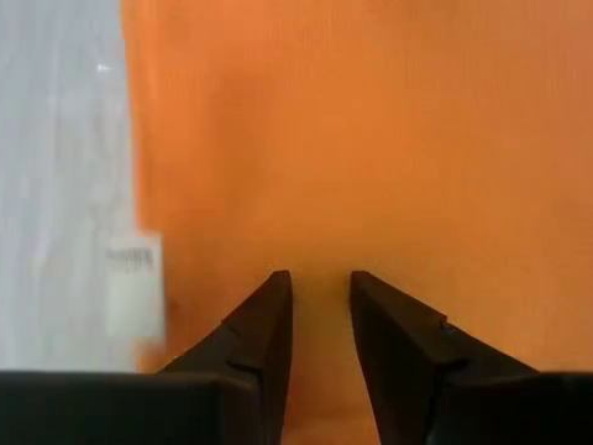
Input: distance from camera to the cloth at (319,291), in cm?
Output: Approximately 11.6 cm.
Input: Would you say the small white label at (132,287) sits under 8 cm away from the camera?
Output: No.
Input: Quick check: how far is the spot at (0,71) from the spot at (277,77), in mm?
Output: Approximately 89 mm.
